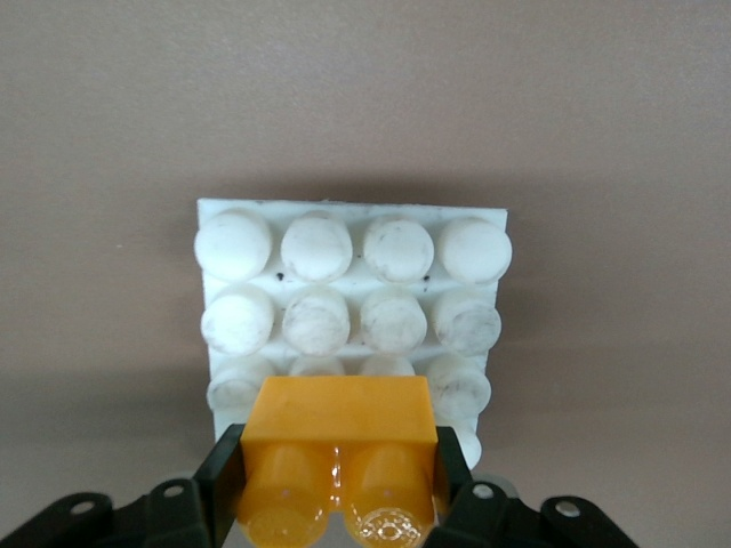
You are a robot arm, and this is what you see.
Q1. The flat white studded base plate located at <355, 309> is how far from the camera?
A1. 197 mm

